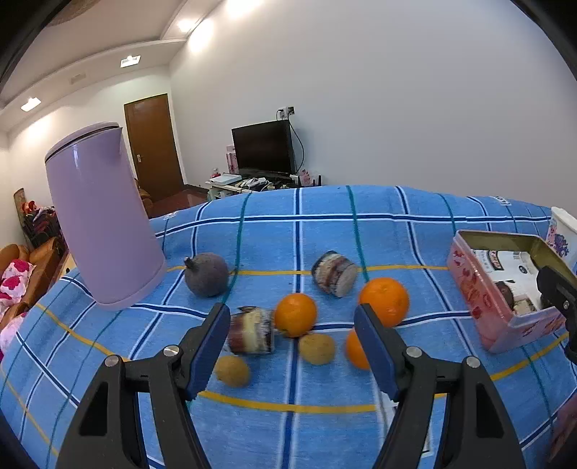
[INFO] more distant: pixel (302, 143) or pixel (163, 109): Pixel (163, 109)
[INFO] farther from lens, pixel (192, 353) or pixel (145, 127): Pixel (145, 127)
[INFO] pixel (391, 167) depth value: 4 ft
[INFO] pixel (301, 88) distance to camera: 4 ft
